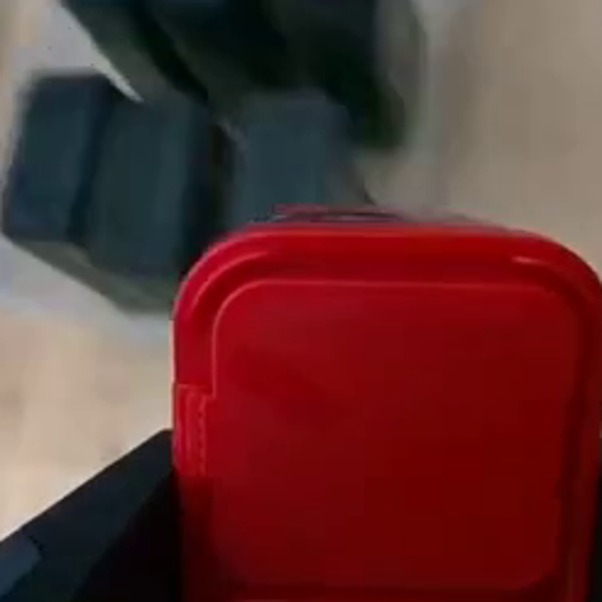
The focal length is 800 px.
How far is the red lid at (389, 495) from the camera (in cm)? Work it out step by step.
Actual span: about 4.4 cm
Endpoints: (182, 495), (593, 495)
Span in the image = 593 - 182 = 411 px
Distance from the camera = focal length * actual span / span in the image = 800 * 4.4 / 411 = 8.6 cm
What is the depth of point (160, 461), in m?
0.096
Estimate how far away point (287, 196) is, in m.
0.223
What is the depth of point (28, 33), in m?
0.376
